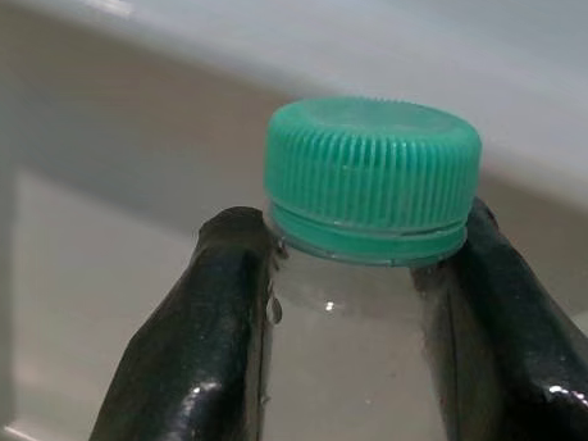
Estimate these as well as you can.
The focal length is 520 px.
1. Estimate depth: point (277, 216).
Estimated at 74 mm.
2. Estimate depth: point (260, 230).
Estimated at 80 mm.
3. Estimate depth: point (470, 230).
Estimated at 79 mm.
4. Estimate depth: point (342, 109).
Estimated at 79 mm.
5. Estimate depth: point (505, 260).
Estimated at 72 mm.
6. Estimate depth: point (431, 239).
Estimated at 69 mm.
